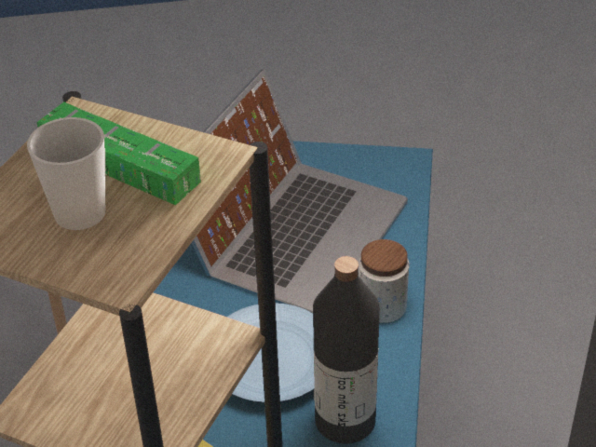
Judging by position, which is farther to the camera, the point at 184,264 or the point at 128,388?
the point at 184,264

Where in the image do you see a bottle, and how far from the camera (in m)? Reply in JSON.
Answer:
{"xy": [345, 356], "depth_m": 1.543}

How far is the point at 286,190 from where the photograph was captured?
2.061 meters

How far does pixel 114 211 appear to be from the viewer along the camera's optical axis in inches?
46.09

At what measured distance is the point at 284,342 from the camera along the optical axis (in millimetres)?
1808

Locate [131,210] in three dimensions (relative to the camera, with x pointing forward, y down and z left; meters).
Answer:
(1.171, -0.013, 0.165)

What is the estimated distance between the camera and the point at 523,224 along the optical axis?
10.859 feet

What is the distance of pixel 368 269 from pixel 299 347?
161mm

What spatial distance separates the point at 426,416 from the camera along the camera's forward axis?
9.234 feet

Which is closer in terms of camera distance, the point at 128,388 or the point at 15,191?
the point at 15,191

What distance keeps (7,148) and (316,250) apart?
1.930 meters

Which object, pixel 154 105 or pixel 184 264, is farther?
pixel 154 105

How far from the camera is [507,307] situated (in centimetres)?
307.4

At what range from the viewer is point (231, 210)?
1951mm

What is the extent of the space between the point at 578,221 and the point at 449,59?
86.3cm

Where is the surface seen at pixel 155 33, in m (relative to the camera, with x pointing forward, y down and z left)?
(4.077, -0.656, 0.492)

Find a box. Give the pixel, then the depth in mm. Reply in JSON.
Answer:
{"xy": [140, 157], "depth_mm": 1179}

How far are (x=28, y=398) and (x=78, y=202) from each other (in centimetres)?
34.2

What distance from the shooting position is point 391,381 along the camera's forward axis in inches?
68.95
